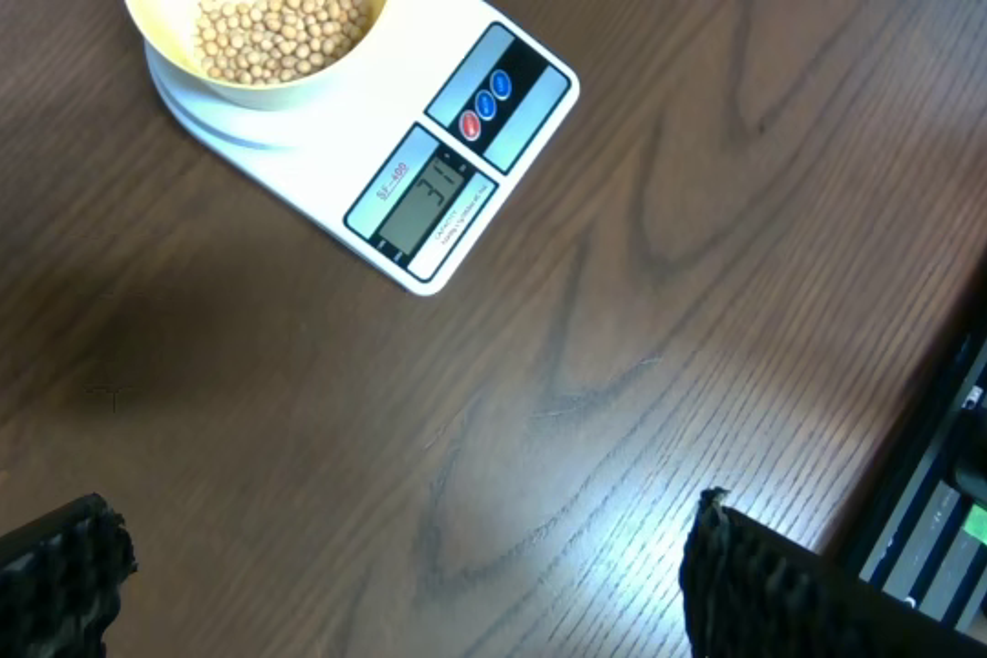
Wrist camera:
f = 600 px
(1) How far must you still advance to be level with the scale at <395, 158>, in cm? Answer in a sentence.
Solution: Along where the gripper points, the separation between its tips and the scale at <395, 158> is 24.7 centimeters.
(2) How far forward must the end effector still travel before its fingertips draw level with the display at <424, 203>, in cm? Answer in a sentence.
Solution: Looking down the gripper's axis, the fingertips are behind the display at <424, 203> by 23.7 centimeters.
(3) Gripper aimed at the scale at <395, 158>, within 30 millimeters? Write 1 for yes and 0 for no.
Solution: 1
